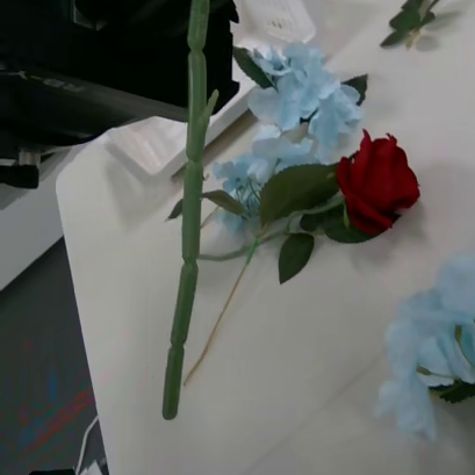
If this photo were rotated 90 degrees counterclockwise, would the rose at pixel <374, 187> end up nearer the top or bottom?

Top

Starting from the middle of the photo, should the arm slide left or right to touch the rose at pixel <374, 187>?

Right

